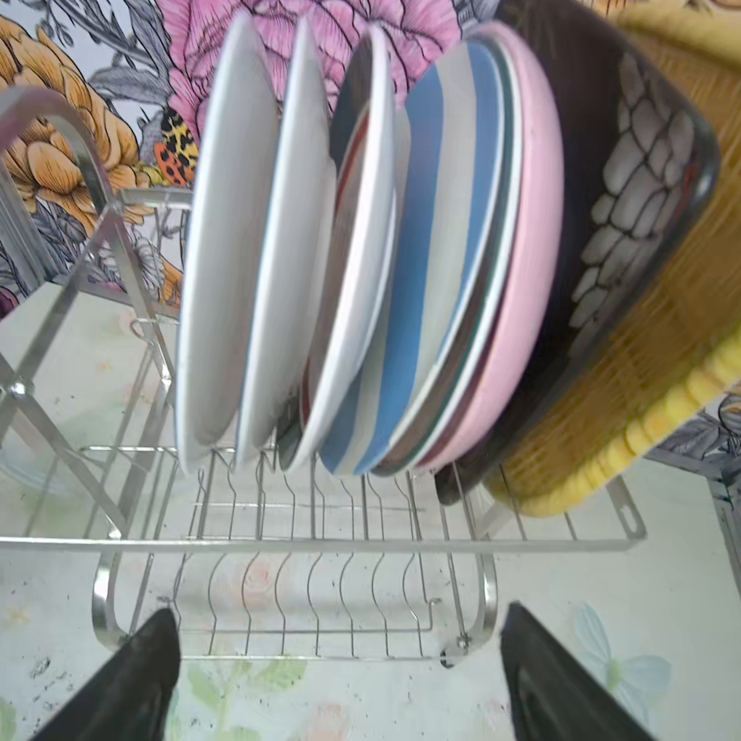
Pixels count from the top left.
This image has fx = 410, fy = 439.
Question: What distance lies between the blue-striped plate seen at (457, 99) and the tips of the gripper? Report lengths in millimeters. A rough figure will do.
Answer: approximately 164 mm

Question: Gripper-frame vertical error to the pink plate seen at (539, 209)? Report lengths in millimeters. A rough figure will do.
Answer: up: 77 mm

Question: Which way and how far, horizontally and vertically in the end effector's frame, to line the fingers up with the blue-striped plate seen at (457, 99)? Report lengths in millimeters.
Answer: right: 41 mm; up: 108 mm

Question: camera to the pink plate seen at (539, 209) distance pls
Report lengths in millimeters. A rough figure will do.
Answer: approximately 124 mm

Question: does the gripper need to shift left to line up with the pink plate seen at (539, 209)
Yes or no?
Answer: no

